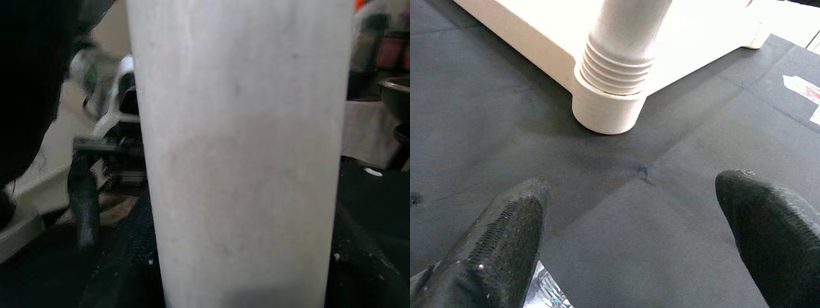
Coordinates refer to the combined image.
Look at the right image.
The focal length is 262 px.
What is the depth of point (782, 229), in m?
0.067
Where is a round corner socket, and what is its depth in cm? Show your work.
Position in the image: (607, 111)
Opposite edges: (572, 91), (636, 119)
Size in pixels = √((636 - 572)² + (119 - 91)²) = 70 px
True size ≈ 5.6 cm
Distance from the camera = focal length × true size / size in pixels = 262 × 5.6 / 70 = 21.0 cm
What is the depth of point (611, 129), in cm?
21.2
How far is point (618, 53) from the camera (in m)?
0.159
